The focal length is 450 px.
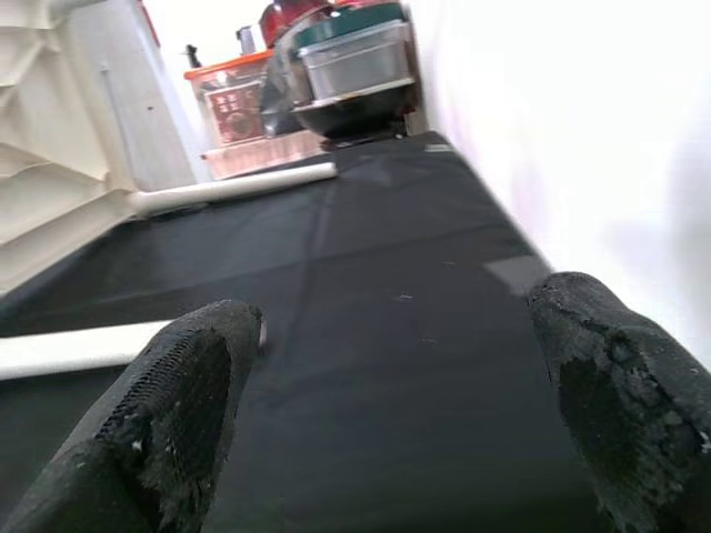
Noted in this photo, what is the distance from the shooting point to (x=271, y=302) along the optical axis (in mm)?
411

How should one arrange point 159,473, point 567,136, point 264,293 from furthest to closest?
point 264,293, point 567,136, point 159,473

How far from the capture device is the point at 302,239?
0.543 meters

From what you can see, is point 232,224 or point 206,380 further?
point 232,224

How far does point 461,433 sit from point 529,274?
0.166 m

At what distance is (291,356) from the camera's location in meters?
0.324

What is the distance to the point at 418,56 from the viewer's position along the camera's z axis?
1.156 meters

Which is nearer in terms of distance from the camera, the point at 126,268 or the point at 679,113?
the point at 679,113

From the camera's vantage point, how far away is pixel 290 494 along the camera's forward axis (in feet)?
0.722

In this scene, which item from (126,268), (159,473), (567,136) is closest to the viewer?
(159,473)

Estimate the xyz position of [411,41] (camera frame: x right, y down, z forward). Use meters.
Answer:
(0.145, -0.569, 1.167)

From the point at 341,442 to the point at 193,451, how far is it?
18.7 centimetres

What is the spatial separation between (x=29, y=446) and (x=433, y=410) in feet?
0.871

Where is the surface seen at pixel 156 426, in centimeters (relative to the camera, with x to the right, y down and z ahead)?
(-2.7, 2.2, 6.1)

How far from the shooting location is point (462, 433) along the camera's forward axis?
0.227 meters

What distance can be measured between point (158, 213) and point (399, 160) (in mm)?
450

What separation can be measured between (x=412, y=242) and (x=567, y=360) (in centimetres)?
38.2

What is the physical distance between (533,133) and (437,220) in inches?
7.06

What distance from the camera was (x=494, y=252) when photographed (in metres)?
0.399

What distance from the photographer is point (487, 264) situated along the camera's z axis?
1.248 feet

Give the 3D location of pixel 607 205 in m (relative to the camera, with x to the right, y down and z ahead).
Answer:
(0.129, -0.029, 0.231)

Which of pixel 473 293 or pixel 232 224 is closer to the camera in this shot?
pixel 473 293

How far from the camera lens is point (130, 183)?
826 mm
